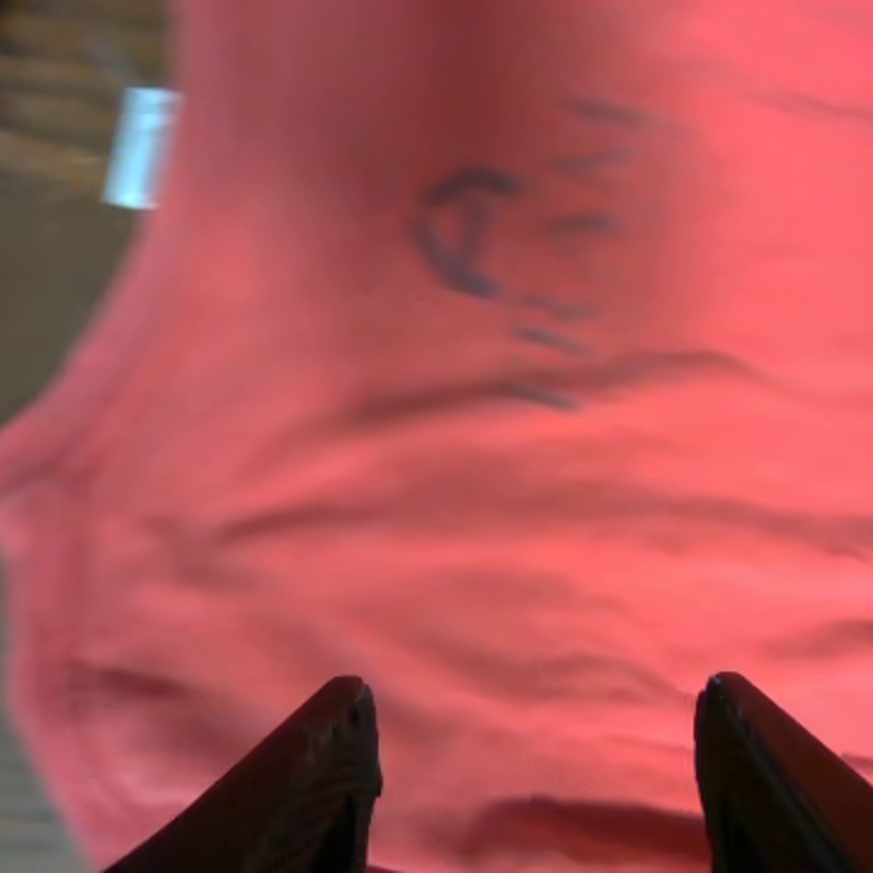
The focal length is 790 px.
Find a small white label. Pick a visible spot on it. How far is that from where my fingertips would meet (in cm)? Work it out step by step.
Where the fingertips would meet: pixel (529, 716), depth ≈ 9.5 cm
Small white label: pixel (139, 146), depth ≈ 21.2 cm
Forward = object depth - fingertip depth = 21.2 - 9.5 = 11.7 cm
Right of the fingertips ≈ -10.7 cm
Down from the fingertips ≈ -11.3 cm
Total distance = √(forward² + right² + down²) = √(11.7² + (-10.7)² + (-11.3)²) = 19.5 cm
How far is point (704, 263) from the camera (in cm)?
23.7
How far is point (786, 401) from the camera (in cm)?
24.3
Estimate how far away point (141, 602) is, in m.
0.216
